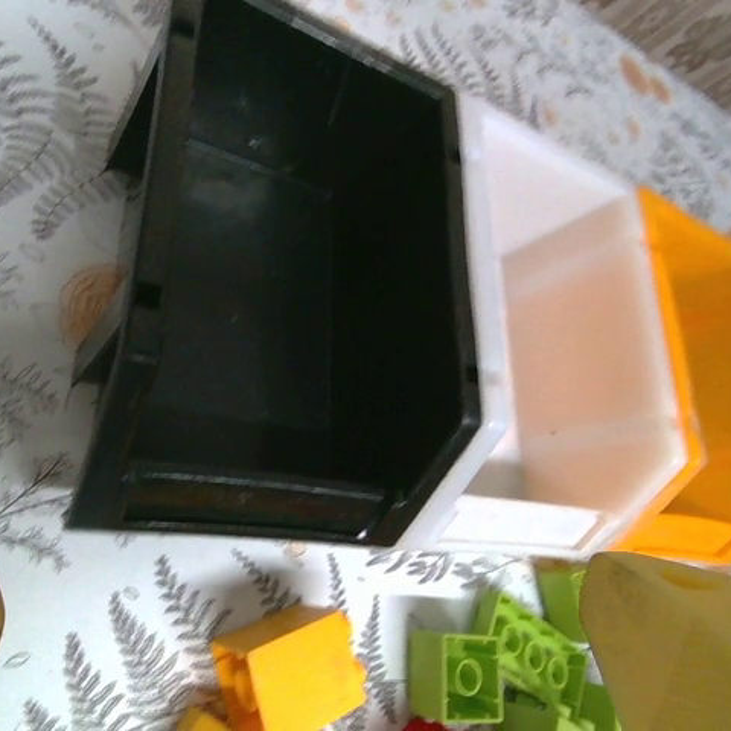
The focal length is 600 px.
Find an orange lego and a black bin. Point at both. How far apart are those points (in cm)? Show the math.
Orange lego: pixel (290, 670), depth ≈ 19.0 cm
Black bin: pixel (282, 357), depth ≈ 25.5 cm
Offset in the image plane ≈ 10.2 cm
Depth offset = 25.5 - 19.0 = 6.5 cm
Distance = √(offset in the image plane² + depth offset²) = √(10.2² + 6.5²) = 12.1 cm
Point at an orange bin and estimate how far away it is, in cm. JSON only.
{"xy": [681, 529], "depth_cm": 30.3}
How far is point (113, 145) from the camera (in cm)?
23.4
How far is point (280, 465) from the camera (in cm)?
24.1
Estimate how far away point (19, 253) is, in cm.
21.5
